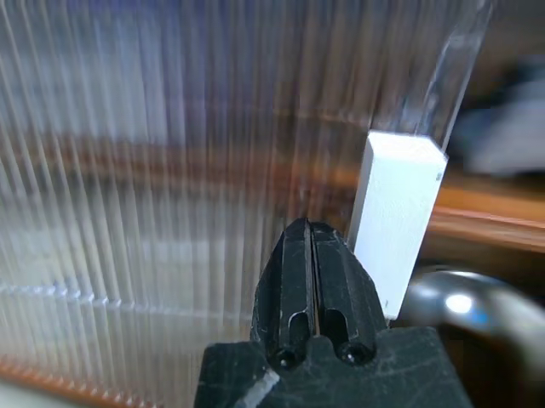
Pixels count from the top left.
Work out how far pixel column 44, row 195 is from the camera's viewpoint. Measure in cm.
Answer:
~16.7 cm
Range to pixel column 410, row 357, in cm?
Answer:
~6.2 cm
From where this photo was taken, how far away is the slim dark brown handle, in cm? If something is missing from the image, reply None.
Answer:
None
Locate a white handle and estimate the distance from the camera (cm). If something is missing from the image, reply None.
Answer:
column 396, row 212, 10.0 cm
